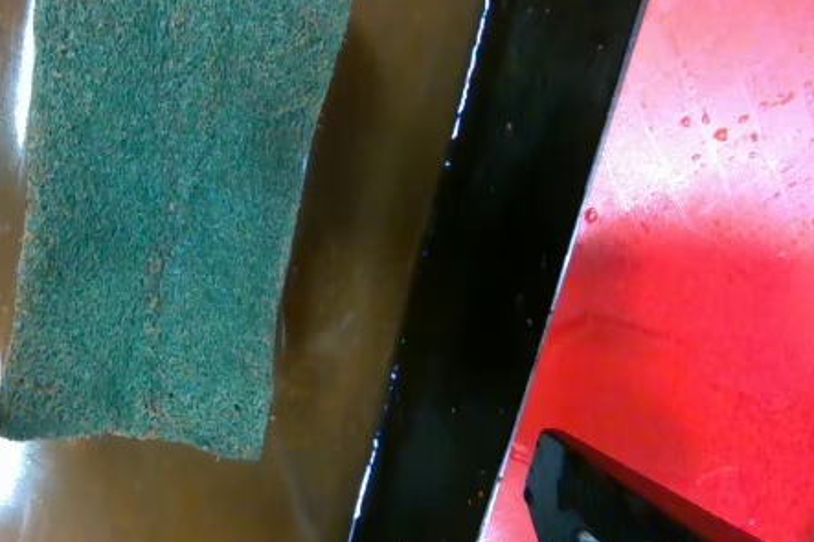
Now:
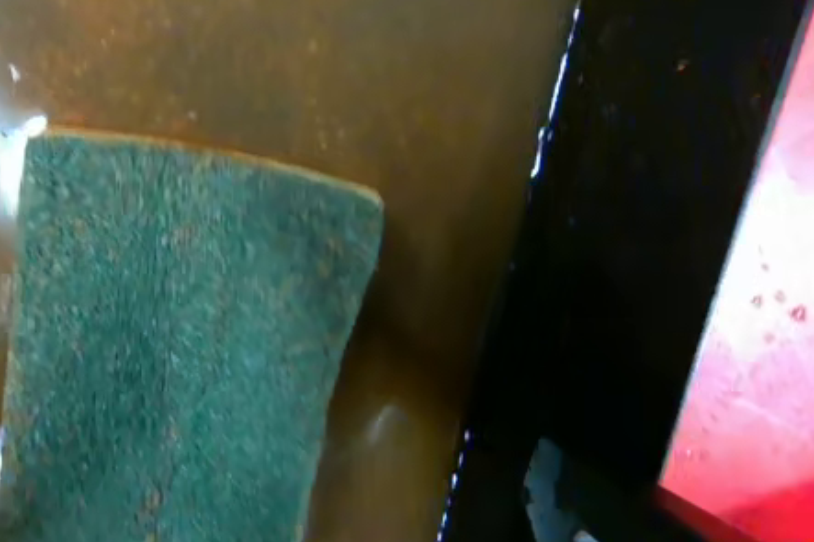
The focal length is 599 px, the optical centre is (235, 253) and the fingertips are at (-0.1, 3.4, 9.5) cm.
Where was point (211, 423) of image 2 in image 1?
[205, 191]
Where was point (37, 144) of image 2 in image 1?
out of view
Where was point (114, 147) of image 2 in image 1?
out of view
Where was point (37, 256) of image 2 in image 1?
[53, 24]
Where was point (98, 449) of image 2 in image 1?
[108, 209]
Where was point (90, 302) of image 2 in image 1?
[101, 72]
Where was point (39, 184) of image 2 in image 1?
out of view
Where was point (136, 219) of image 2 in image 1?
out of view
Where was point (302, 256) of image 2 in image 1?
[282, 29]
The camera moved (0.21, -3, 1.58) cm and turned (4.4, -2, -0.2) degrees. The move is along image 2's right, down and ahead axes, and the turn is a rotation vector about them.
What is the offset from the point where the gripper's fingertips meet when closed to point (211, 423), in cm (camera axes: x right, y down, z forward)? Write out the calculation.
In image 1: (205, 191)
Lens distortion: small
Corrected for the turn = (205, 191) rotated by (-4.4, 2, 0.2) degrees = (226, 237)
Parallax in y = 237 - 423 = -186 px
Pixels from centre = 237 - 253 = -16 px
Depth = (focal length * move down - pixels from centre * move ahead) / parallax = (599 * (-3) - (-16) * 1.58) / (-186) = (-1797 - (-25.28)) / (-186) = -1771.72 / (-186) = 9.5 cm
Right of the camera = (x - centre x) * depth / focal length = (211 - 235) * 9.5 / 599 = -0.4 cm
Down from the camera = (y - centre y) * depth / focal length = (423 - 253) * 9.5 / 599 = 2.7 cm
Offset = (right, down, depth) - fingertips = (-0.4, 2.7, 9.5) - (-0.1, 3.4, 9.5) = (-0.3, -0.7, 0.0) cm
Between the fingers? yes
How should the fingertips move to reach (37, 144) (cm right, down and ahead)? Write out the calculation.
In image 1: out of view, so can't triangulate
Estimated depth ≈ 8.4 cm
Right of the camera = (x - centre x) * depth / focal length = (37 - 235) * 8.4 / 599 = -2.8 cm
Down from the camera = (y - centre y) * depth / focal length = (144 - 253) * 8.4 / 599 = -1.5 cm
Offset = (right, down, depth) - fingertips = (-2.8, -1.5, 8.4) - (-0.1, 3.4, 9.5) = (-2.7, -4.9, -1.1) cm
Between the fingers? no
